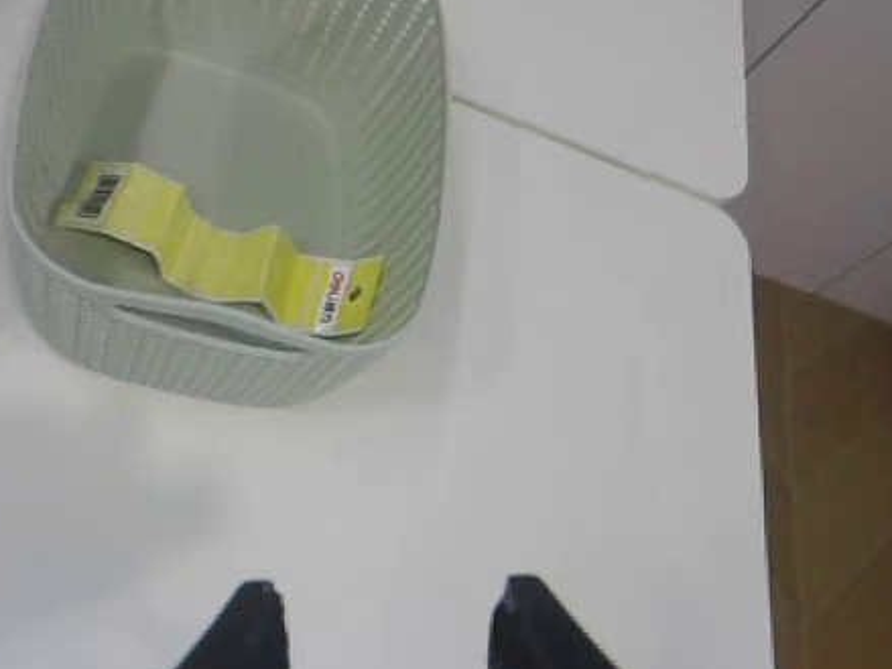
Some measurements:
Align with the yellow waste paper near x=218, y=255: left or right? Left
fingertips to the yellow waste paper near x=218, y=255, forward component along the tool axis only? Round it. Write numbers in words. Thirty-three centimetres
